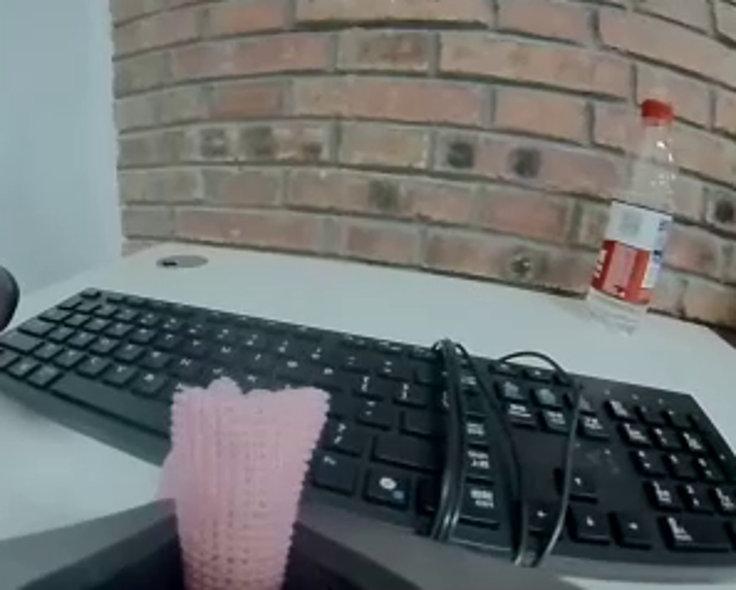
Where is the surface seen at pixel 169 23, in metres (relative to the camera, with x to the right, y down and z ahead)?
(-0.253, -0.404, 0.426)

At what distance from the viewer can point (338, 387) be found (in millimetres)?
178

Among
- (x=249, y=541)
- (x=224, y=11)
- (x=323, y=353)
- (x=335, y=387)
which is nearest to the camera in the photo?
(x=249, y=541)

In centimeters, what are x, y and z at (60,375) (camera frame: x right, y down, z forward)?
(-15.4, 4.1, 14.5)

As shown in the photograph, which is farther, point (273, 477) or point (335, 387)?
point (335, 387)

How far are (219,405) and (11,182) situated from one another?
0.52 metres

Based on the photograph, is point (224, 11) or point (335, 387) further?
point (224, 11)

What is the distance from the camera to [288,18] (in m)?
0.42

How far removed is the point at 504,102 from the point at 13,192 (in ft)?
2.05

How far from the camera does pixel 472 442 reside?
0.511 ft

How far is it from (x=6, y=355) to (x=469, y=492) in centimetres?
24.5

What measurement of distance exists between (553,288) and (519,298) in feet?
0.25

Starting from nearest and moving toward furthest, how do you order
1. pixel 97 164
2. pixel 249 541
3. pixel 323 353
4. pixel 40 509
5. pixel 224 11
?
pixel 249 541, pixel 40 509, pixel 323 353, pixel 224 11, pixel 97 164

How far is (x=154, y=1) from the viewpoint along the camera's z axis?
1.360 ft

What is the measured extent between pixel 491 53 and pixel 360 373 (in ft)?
1.39

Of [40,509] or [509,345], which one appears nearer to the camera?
[40,509]

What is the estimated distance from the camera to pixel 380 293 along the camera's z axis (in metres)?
0.41

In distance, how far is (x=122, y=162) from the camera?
494 millimetres

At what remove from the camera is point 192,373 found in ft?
0.55

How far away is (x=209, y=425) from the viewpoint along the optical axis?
0.07 metres

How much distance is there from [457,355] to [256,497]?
0.17 meters

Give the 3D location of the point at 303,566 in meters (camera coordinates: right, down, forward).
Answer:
(-0.010, 0.057, 0.067)

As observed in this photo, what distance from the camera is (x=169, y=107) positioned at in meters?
0.47
